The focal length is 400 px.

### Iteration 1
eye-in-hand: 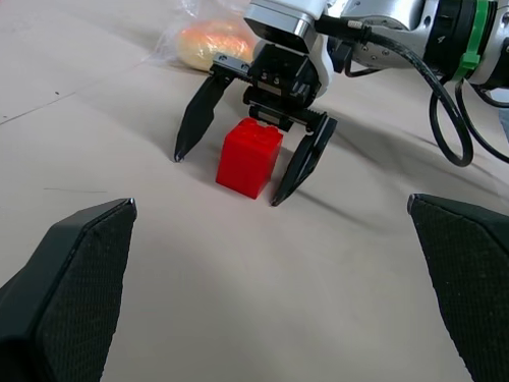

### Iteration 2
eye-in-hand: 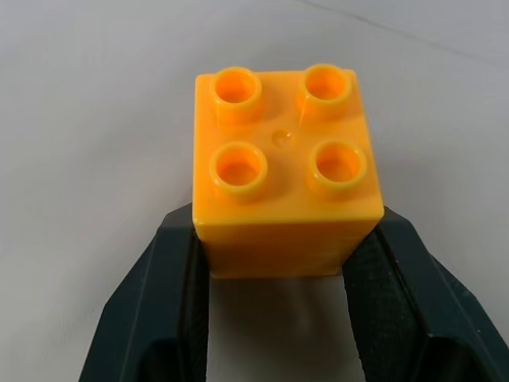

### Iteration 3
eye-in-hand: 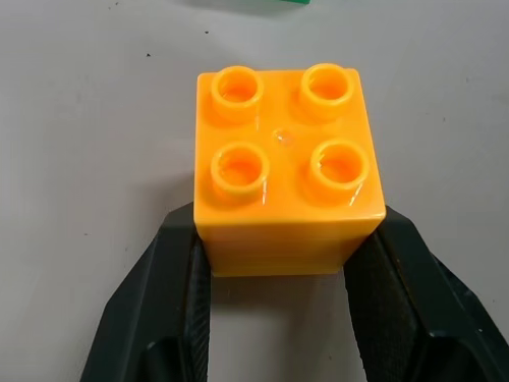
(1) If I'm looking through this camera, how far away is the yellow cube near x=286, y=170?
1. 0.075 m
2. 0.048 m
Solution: 1. 0.075 m
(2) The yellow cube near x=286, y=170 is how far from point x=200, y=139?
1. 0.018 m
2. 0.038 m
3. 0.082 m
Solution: 1. 0.018 m
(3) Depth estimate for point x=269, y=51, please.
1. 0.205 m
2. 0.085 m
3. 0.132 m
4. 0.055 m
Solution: 3. 0.132 m
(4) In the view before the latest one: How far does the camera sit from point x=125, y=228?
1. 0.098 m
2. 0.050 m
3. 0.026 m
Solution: 1. 0.098 m
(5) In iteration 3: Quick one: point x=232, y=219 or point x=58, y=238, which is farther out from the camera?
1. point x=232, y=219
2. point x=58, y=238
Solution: 2. point x=58, y=238
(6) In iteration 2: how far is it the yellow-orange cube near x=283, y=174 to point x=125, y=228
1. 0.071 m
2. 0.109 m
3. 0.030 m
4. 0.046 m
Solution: 4. 0.046 m
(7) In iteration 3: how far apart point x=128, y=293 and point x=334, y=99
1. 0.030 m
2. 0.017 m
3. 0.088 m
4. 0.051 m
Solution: 4. 0.051 m
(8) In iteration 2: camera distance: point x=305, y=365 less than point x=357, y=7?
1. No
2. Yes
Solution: 2. Yes
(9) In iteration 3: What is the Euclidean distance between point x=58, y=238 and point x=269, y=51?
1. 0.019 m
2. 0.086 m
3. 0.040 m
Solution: 2. 0.086 m
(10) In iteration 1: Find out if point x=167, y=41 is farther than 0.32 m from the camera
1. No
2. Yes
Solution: 2. Yes
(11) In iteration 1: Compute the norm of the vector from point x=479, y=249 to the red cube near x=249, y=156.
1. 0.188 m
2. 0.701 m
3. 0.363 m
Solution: 1. 0.188 m
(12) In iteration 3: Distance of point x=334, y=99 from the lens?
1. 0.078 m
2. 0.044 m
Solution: 1. 0.078 m
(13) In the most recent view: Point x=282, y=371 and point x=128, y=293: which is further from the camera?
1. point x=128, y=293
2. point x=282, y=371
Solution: 2. point x=282, y=371
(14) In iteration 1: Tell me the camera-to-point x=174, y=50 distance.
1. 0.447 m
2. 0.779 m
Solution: 1. 0.447 m
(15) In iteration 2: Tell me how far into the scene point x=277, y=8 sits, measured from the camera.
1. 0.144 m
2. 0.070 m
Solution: 1. 0.144 m
